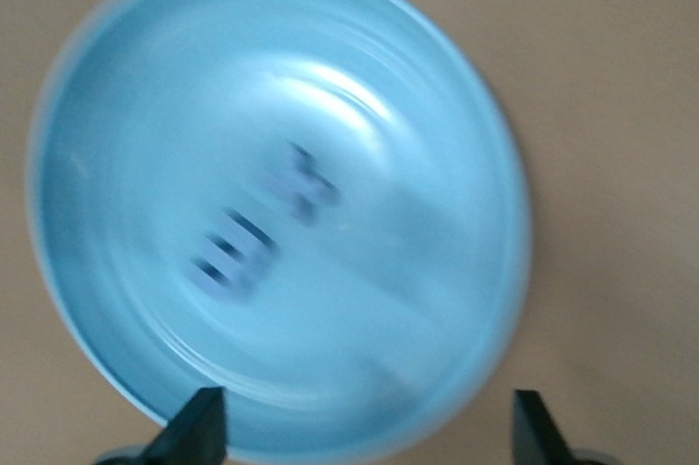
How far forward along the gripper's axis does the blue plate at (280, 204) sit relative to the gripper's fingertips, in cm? 5.5 cm.
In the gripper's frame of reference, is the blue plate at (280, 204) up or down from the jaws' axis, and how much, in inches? Up 2.6 in.
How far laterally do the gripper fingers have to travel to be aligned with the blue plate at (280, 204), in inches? Left 1.6 in.
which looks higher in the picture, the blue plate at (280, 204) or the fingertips The blue plate at (280, 204).
